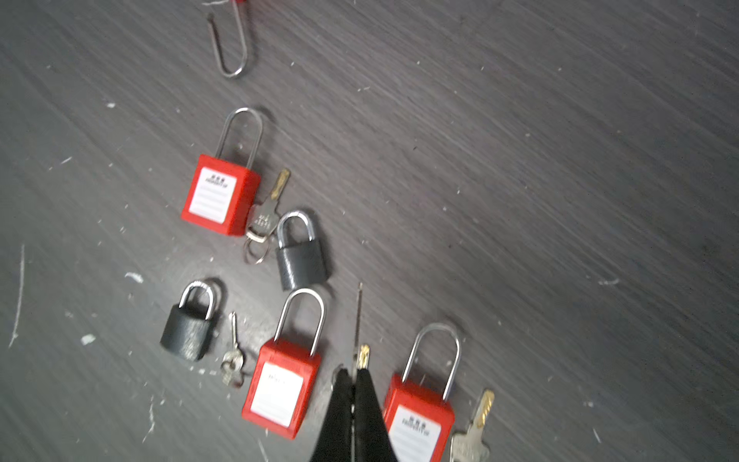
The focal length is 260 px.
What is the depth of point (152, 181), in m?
0.207
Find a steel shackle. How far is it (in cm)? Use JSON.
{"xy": [437, 326], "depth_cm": 16.4}
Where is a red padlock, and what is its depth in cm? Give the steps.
Position in the image: (286, 371)
Opposite edges: (260, 352), (317, 369)
Size in the image = sqrt((317 - 260)^2 + (369 - 352)^2) = 59 px
Physical size: about 3.9 cm
Depth = focal length * physical size / size in the image = 260 * 3.9 / 59 = 17.2 cm
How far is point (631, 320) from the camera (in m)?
0.163
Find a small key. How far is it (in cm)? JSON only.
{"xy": [465, 441], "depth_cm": 16.7}
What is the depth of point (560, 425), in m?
0.164
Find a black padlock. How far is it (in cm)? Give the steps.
Position in the image: (188, 329)
Opposite edges: (170, 311), (213, 327)
Size in the image = sqrt((213 - 170)^2 + (327 - 311)^2) = 46 px
Physical size: about 3.2 cm
Depth = focal length * physical size / size in the image = 260 * 3.2 / 46 = 18.1 cm
